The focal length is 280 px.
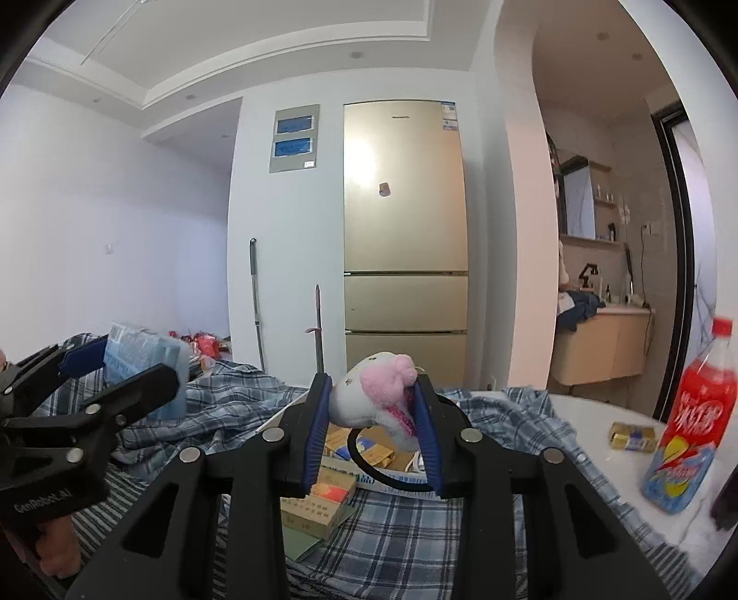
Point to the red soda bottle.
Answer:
(687, 434)

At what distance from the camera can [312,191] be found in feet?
5.35

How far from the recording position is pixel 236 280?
5.771ft

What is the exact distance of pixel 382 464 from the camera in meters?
0.30

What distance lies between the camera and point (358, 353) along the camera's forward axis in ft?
3.95

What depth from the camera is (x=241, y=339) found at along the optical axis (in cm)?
180.8

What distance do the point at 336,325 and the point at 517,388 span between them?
132.6 cm

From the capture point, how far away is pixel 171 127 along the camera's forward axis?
176.9 centimetres

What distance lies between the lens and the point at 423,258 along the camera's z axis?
1.12m

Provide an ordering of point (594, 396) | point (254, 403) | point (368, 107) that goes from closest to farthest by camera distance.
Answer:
point (254, 403) < point (368, 107) < point (594, 396)

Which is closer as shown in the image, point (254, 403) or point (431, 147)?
point (254, 403)

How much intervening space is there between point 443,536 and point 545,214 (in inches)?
53.06

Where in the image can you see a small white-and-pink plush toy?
(374, 397)

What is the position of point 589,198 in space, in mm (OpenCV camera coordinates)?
(1525, -756, 1397)

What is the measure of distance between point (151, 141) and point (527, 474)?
3.41 meters

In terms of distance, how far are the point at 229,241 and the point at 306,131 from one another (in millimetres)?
899

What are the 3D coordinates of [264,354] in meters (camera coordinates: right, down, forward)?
(-0.696, 0.309, 1.802)

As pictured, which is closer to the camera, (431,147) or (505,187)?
(431,147)

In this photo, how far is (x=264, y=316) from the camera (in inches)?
69.58
